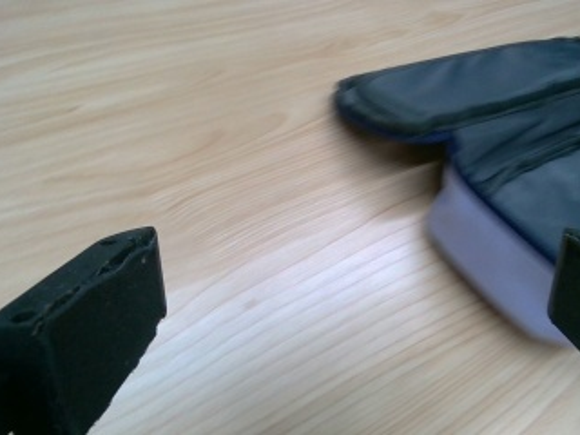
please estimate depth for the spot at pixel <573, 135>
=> ~9.3 inches
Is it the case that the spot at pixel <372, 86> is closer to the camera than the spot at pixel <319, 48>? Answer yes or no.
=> Yes
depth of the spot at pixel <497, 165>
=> ~8.7 inches
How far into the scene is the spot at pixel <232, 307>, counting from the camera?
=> ~7.1 inches
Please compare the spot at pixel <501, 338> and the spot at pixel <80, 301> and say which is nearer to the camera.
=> The spot at pixel <80, 301>
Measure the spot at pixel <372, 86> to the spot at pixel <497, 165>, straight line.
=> ~3.6 inches
